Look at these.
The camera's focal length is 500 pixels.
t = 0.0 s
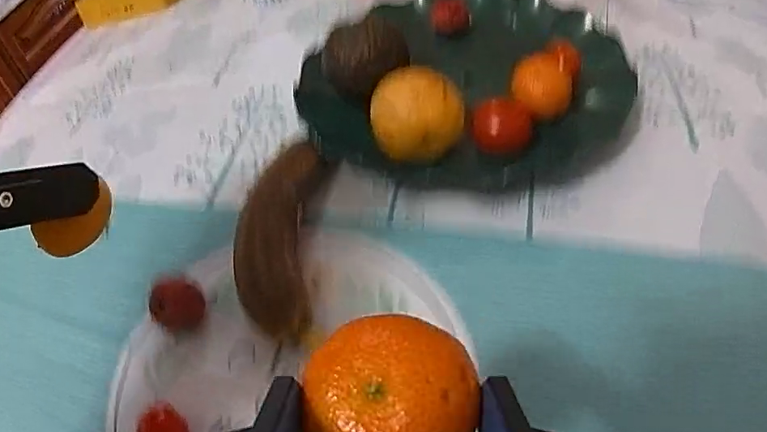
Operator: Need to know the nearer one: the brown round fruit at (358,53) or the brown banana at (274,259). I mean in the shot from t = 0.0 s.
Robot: brown banana
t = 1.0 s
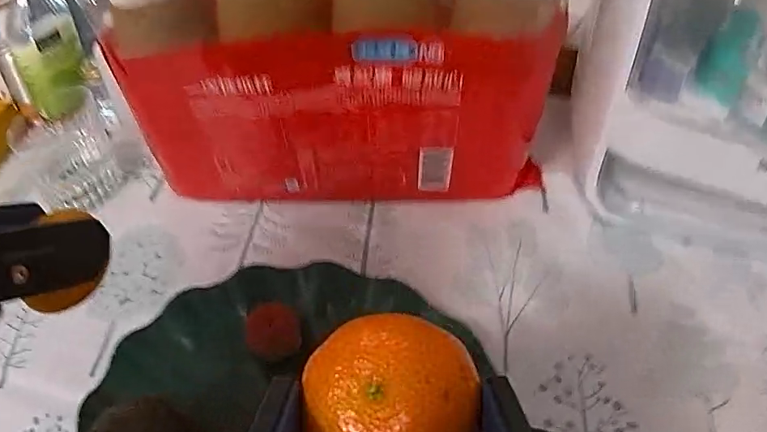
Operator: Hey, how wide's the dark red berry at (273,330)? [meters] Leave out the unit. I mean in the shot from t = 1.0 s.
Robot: 0.032
